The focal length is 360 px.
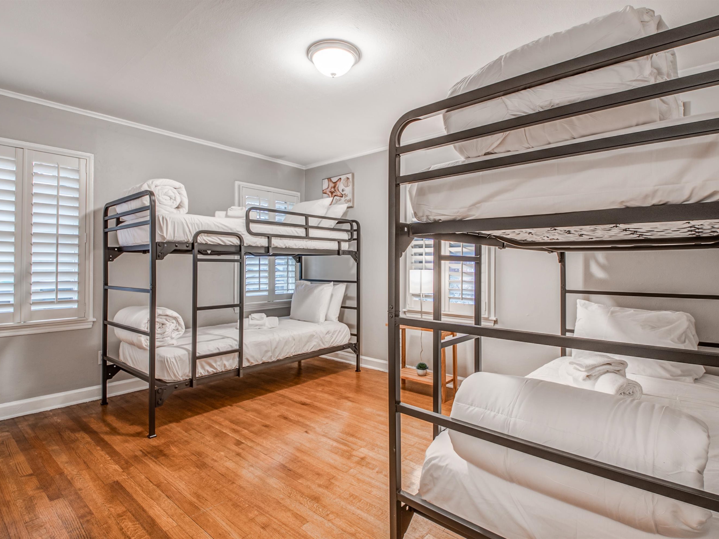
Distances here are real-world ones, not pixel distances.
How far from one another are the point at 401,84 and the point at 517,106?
186cm

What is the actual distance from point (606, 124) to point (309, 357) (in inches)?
126

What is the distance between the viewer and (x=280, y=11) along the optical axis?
1.93 m

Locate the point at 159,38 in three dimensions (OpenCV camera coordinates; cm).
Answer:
(-118, -136, 216)

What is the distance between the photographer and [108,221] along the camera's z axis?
10.6 feet

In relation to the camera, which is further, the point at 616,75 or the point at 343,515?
the point at 343,515

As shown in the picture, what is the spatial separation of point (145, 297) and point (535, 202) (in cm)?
365

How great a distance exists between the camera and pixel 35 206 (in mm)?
2960

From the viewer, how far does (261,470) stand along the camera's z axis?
2117mm

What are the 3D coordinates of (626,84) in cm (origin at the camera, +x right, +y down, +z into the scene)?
(67, -47, 91)

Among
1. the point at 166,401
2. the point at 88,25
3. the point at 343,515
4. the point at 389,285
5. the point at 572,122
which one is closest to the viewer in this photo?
the point at 572,122

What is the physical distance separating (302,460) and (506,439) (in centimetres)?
160

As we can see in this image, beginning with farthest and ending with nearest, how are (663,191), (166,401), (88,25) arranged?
(166,401) > (88,25) > (663,191)

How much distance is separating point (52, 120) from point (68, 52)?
105 cm

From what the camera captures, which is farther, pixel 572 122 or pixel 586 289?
pixel 586 289

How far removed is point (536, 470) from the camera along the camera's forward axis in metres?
0.99

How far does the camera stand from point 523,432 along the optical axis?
101 centimetres

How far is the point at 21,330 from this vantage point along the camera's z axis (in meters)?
2.91

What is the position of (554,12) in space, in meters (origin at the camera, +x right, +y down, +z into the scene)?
(1.02, -1.35, 1.90)

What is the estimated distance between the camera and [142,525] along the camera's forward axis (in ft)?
5.50

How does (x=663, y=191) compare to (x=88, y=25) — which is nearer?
(x=663, y=191)

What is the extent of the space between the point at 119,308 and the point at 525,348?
3.66 metres

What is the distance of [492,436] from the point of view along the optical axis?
3.35 feet
